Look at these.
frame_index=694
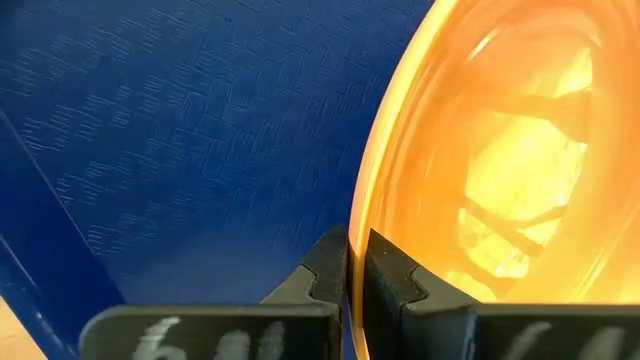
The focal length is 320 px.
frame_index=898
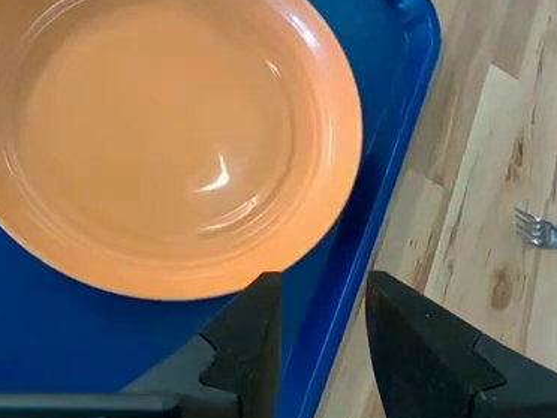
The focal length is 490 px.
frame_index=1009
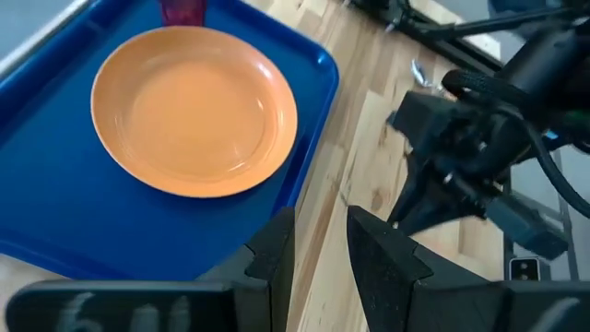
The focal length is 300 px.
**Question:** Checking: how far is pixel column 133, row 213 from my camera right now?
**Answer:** Somewhere near 33.8 centimetres.

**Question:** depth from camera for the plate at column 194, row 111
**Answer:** Its depth is about 40.4 centimetres.

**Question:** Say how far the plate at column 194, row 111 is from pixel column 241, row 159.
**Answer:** It's about 9.1 centimetres.

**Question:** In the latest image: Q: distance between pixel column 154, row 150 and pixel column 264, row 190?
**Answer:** Looks like 14.5 centimetres.

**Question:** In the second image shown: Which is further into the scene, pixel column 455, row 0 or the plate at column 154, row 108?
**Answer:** Probably pixel column 455, row 0.

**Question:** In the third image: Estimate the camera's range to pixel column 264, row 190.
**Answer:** Maybe 40.2 centimetres.

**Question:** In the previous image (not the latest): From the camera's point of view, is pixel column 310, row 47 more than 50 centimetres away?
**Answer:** no

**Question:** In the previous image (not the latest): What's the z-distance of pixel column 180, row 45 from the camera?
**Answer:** About 34.2 centimetres from the camera.

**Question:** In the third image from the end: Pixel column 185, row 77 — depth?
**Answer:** 13.5 centimetres.

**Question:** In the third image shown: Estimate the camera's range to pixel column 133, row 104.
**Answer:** 37.4 centimetres.

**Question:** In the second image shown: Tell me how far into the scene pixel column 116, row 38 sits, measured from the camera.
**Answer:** Roughly 32.8 centimetres.

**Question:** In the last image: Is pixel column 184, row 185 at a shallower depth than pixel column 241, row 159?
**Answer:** yes

